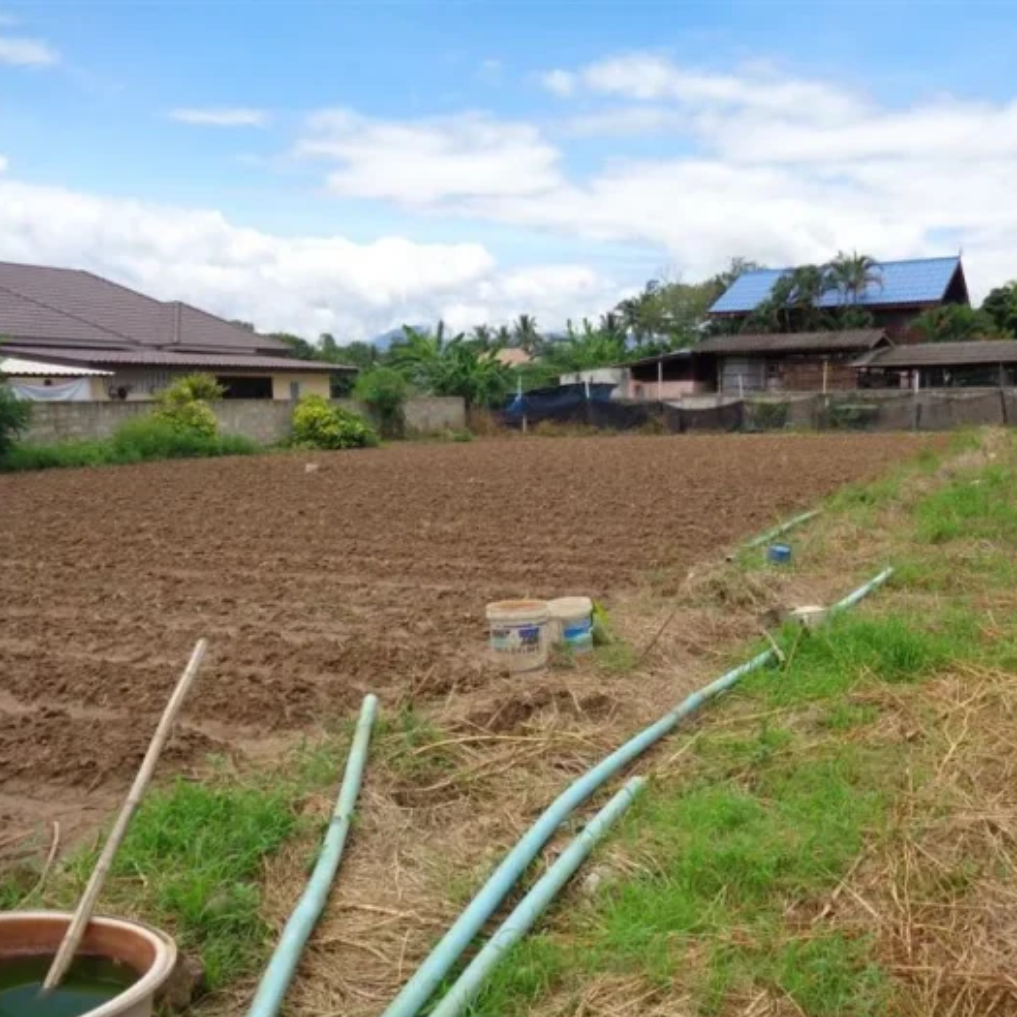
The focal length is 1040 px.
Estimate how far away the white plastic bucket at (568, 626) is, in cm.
527.7
